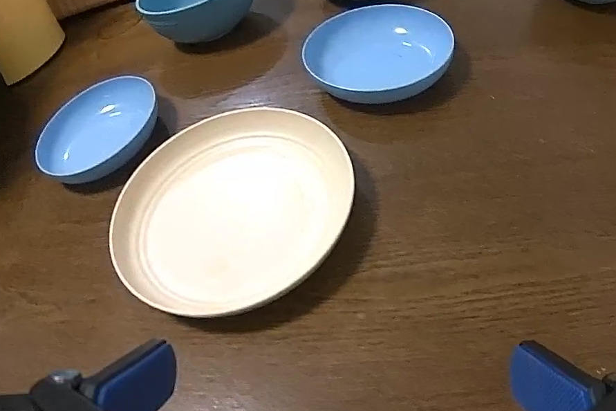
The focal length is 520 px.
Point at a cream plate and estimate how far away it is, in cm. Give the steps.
Position in the image: (234, 212)
Edge pixels: (119, 278), (345, 146)
Size in the image = √((345 − 119)² + (278 − 146)²) = 262 px
Physical size ≈ 20.1 cm
Depth = focal length × physical size / size in the image = 520 × 20.1 / 262 = 39.9 cm
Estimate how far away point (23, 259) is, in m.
0.429
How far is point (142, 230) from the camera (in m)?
0.407
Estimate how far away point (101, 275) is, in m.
0.401
